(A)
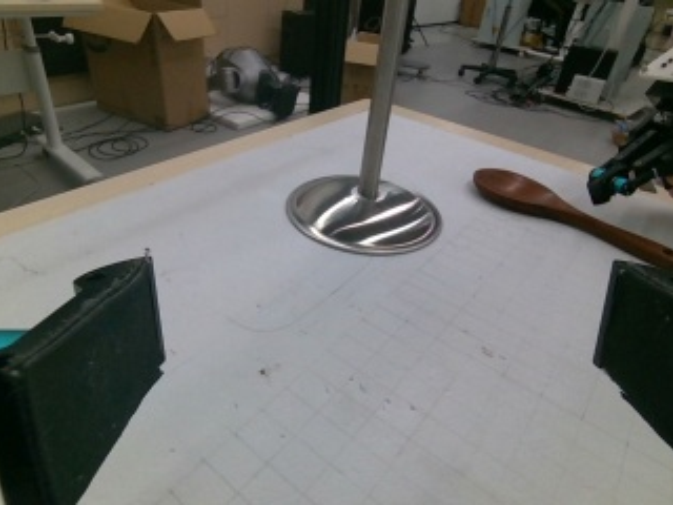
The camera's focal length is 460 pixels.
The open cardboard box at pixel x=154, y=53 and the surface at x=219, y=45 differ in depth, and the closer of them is the open cardboard box at pixel x=154, y=53.
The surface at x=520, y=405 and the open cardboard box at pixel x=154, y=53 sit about 2.20 m from each other.
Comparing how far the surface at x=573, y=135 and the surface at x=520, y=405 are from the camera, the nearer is the surface at x=520, y=405.
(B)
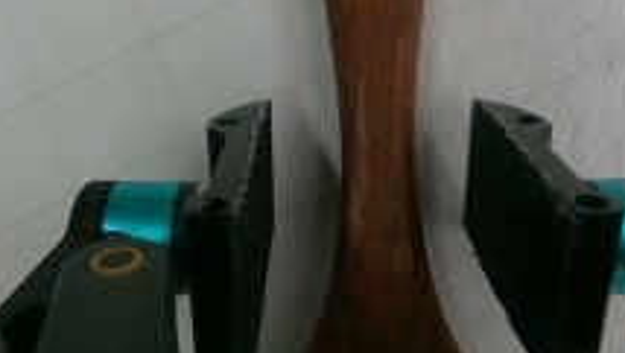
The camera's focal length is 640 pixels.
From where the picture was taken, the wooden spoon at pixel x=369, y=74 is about 0.09 m away.
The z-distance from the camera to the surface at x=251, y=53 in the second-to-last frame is 2.53 m.
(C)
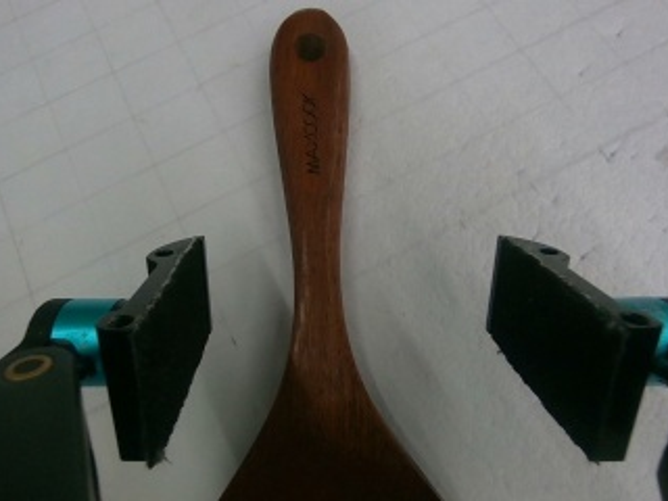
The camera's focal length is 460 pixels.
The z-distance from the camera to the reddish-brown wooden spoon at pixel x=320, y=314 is 0.11 m.
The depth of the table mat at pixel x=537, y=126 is 0.14 m.
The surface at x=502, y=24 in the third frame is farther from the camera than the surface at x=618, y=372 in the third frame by 0.08 m.
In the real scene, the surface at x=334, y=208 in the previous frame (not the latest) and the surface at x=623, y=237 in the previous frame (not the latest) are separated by 0.05 m, point to point.
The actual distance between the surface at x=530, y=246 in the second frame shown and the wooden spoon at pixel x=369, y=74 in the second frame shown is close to 0.03 m.
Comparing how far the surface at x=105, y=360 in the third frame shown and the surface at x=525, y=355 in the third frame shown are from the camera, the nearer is the surface at x=105, y=360 in the third frame shown.
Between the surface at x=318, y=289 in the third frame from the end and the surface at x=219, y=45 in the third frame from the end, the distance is 2.89 m.
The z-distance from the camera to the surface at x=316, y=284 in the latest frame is 0.12 m.
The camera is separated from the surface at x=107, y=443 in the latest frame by 0.11 m.
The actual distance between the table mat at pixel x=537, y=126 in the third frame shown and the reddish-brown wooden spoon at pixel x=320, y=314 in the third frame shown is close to 0.09 m.
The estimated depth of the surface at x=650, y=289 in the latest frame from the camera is 0.13 m.
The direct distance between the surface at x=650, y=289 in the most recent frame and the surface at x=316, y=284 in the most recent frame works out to 0.09 m.
